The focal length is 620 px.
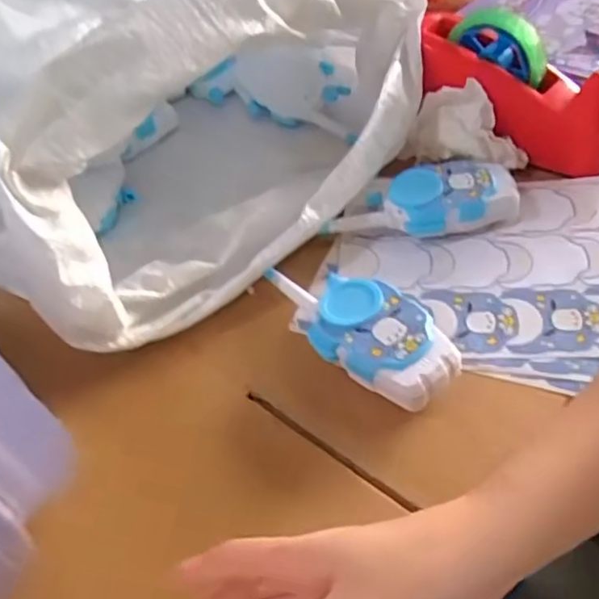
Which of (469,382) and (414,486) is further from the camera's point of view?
(469,382)

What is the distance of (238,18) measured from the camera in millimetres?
457

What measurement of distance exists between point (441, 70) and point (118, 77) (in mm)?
281

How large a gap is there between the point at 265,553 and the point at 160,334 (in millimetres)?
221

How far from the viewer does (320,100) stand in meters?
0.63

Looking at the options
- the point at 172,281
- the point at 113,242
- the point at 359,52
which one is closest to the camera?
the point at 172,281

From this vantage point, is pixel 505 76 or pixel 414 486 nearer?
pixel 414 486

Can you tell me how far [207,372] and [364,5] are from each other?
0.36 metres

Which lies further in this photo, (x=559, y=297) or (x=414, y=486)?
(x=559, y=297)

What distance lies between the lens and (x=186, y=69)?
444mm

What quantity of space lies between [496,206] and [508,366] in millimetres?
142

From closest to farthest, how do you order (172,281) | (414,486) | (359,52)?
(414,486) < (172,281) < (359,52)

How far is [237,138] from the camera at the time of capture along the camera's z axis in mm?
661

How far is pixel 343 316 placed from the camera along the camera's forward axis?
42.5cm

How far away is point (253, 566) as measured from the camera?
0.953 feet

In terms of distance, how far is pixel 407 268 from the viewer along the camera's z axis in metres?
0.49

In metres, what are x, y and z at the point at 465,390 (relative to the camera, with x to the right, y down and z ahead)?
(0.112, 0.060, 0.411)

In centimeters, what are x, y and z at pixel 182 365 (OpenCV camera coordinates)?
(-8.1, 4.6, 46.3)

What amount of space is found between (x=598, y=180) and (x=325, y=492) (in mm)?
355

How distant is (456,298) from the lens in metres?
0.46

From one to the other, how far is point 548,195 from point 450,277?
0.412ft

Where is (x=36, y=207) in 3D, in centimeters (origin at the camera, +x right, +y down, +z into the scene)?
(-16.6, -6.0, 41.5)

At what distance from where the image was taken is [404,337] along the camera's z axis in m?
0.41
